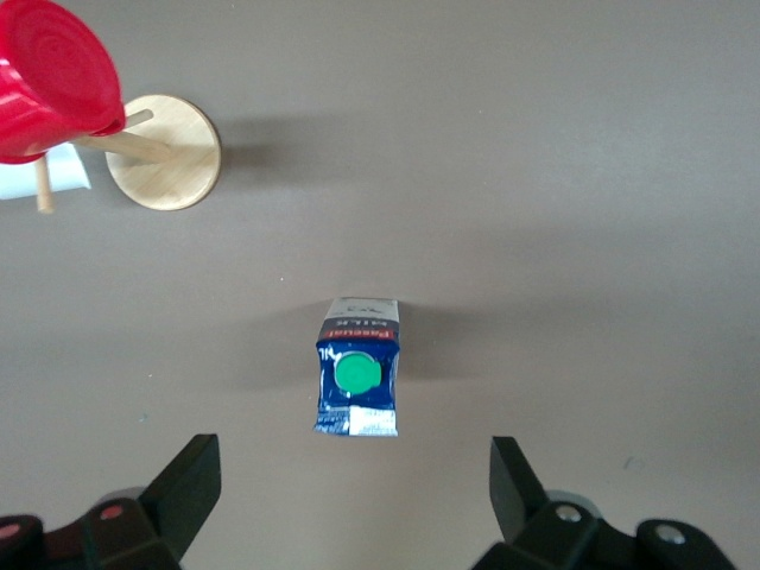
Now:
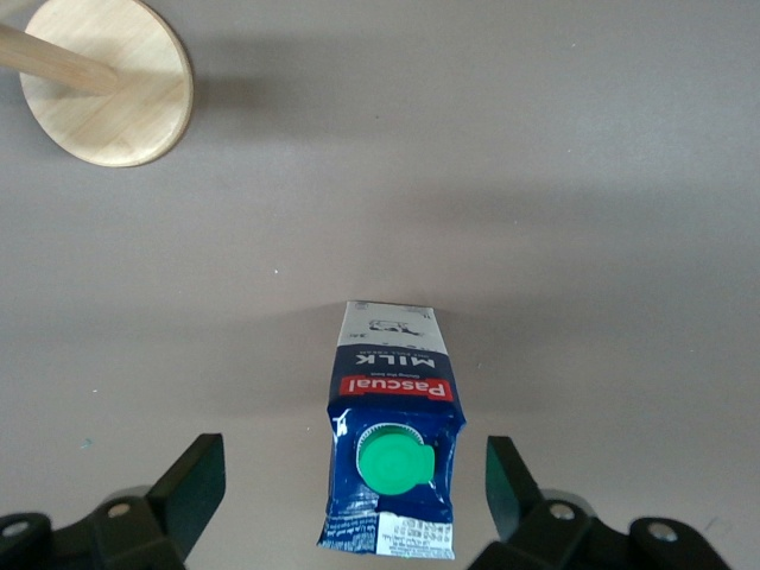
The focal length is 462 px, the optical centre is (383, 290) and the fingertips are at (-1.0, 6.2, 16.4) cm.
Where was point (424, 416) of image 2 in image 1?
[375, 347]
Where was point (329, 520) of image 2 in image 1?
[319, 411]
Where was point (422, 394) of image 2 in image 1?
[374, 336]
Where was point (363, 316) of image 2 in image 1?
[344, 304]
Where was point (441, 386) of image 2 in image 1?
[387, 332]
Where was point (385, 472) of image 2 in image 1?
[351, 379]
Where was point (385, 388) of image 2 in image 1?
[352, 334]
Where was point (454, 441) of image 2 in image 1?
[392, 362]
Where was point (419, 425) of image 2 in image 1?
[372, 352]
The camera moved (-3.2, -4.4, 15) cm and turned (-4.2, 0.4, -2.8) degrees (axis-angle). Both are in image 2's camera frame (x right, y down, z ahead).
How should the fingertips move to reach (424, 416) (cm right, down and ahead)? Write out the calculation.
In image 1: (375, 347)
Lens distortion: small
Without the rotation = (375, 347) rotated by (4.2, -0.4, 2.8) degrees = (370, 312)
Shift in y = 312 - 416 = -104 px
Pixels from centre = 312 - 290 = 22 px
Depth = (focal length * move down - pixels from centre * move ahead) / shift = (462 * (-4.4) - 22 * 15) / (-104) = (-2032.8 - 330) / (-104) = -2362.8 / (-104) = 22.7 cm
Right of the camera = (x - centre x) * depth / focal length = (424 - 383) * 22.7 / 462 = 2.0 cm
Down from the camera = (y - centre y) * depth / focal length = (416 - 290) * 22.7 / 462 = 6.2 cm
Offset = (right, down, depth) - fingertips = (2.0, 6.2, 22.7) - (-1.0, 6.2, 16.4) = (3.0, 0.0, 6.3) cm
Between the fingers? no
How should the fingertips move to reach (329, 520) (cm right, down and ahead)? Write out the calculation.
In image 1: (319, 411)
Lens distortion: small
Without the rotation = (319, 411) rotated by (4.2, -0.4, 2.8) degrees = (312, 372)
Shift in y = 372 - 520 = -148 px
Pixels from centre = 372 - 290 = 82 px
Depth = (focal length * move down - pixels from centre * move ahead) / shift = (462 * (-4.4) - 82 * 15) / (-148) = (-2032.8 - 1230) / (-148) = -3262.8 / (-148) = 22.0 cm
Right of the camera: about -2.6 cm
Down from the camera: about 11.1 cm
Offset = (right, down, depth) - fingertips = (-2.6, 11.1, 22.0) - (-1.0, 6.2, 16.4) = (-1.6, 4.9, 5.6) cm
Between the fingers? no
